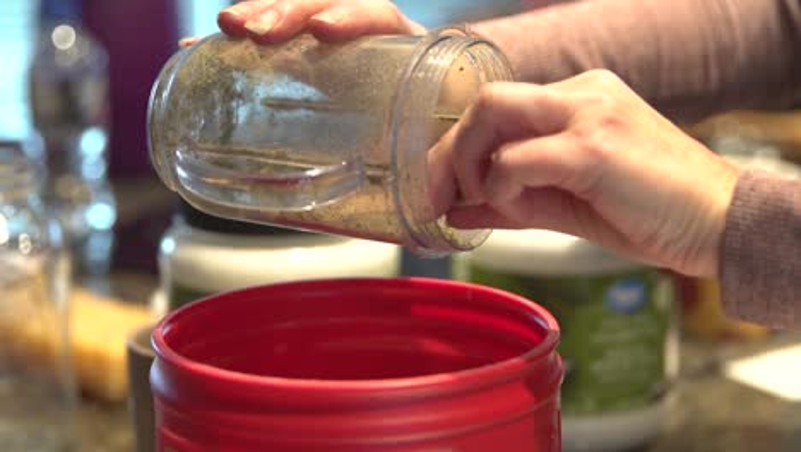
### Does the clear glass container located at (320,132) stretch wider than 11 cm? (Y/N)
N

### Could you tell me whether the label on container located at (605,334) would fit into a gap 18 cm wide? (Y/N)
Y

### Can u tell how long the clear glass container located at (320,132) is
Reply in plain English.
I'd put the clear glass container located at (320,132) at 13.7 cm.

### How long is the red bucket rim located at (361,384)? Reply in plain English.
Around 13.3 cm long.

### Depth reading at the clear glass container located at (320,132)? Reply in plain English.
It's about 66.8 cm away.

